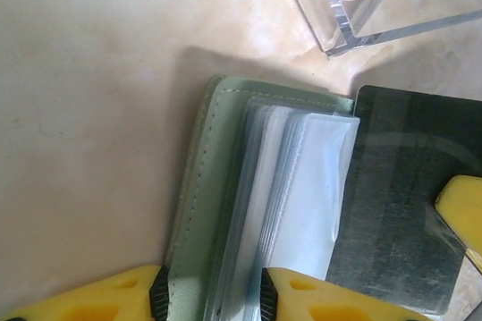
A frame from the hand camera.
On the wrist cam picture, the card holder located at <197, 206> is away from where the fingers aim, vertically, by 2 cm up.
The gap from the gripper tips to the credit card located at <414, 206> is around 8 cm.
